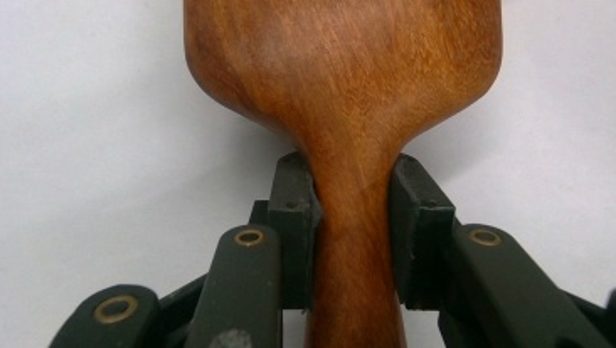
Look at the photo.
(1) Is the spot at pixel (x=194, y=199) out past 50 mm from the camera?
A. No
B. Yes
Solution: B.
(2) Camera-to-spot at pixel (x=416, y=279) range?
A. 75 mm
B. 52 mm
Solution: A.
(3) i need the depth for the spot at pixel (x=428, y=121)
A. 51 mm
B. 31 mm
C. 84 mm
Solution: C.
